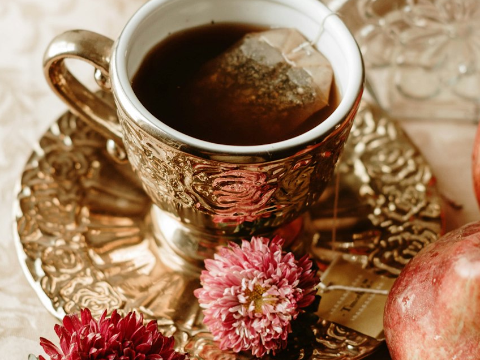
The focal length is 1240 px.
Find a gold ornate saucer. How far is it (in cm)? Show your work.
Pixel: (135, 267)
Endpoints: (15, 239), (432, 239)
Span in pixels = 432 − 15 = 417 px
True span ≈ 13.2 cm
Depth = focal length × true span ÷ span in pixels = 1240 × 13.2 ÷ 417 = 39.3 cm
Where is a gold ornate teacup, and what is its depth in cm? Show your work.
Pixel: (198, 166)
Endpoints: (67, 33), (321, 189)
Span in pixels = √((321 − 67)² + (189 − 33)²) = 298 px
True span ≈ 8.8 cm
Depth = focal length × true span ÷ span in pixels = 1240 × 8.8 ÷ 298 = 36.6 cm
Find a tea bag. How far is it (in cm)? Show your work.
Pixel: (266, 85)
Endpoints: (191, 98), (331, 73)
Span in pixels = √((331 − 191)² + (98 − 73)²) = 142 px
True span ≈ 4.3 cm
Depth = focal length × true span ÷ span in pixels = 1240 × 4.3 ÷ 142 = 37.5 cm
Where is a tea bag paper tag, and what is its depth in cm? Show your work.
Pixel: (354, 301)
Endpoints: (331, 263), (382, 338)
Span in pixels = √((382 − 331)² + (338 − 263)²) = 91 px
True span ≈ 2.7 cm
Depth = focal length × true span ÷ span in pixels = 1240 × 2.7 ÷ 91 = 36.8 cm
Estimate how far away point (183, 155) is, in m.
0.342
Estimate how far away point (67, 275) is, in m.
0.378
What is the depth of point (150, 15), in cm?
37.2
